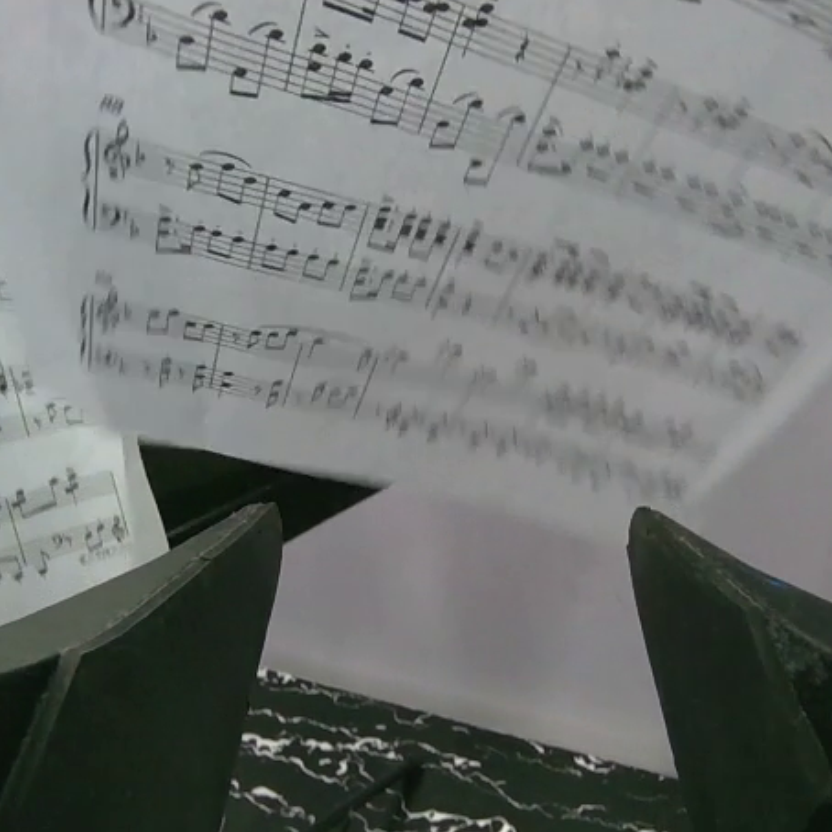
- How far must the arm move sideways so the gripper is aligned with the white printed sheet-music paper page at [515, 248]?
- right 0.014 metres
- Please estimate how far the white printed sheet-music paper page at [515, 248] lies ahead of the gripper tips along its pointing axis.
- 0.061 metres
